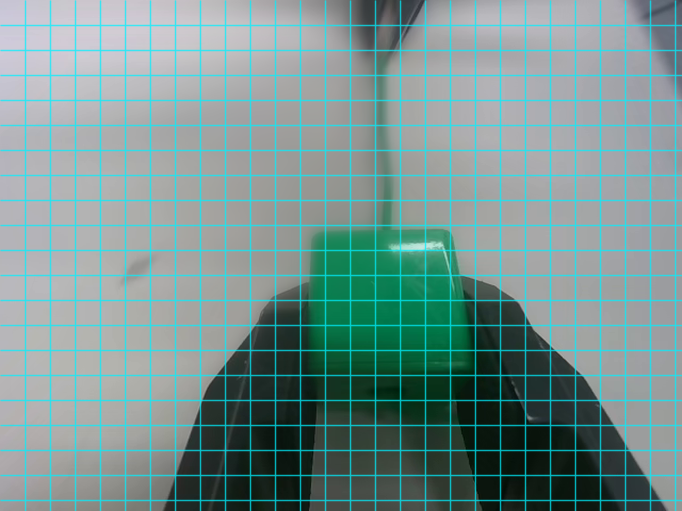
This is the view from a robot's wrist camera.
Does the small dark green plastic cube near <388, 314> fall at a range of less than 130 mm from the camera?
Yes.

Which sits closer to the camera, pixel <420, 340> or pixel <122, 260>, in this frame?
Pixel <420, 340>.

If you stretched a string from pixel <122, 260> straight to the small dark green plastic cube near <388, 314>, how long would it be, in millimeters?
78 mm.

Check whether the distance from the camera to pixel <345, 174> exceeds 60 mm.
Yes.

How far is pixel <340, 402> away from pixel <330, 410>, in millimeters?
4 mm.

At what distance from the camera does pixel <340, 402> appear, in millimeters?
83 mm.

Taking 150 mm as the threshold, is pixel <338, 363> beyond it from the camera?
No.

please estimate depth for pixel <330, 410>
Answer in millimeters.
86 mm.

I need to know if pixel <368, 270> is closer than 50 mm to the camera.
No.

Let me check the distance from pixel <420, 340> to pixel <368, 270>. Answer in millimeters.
15 mm.

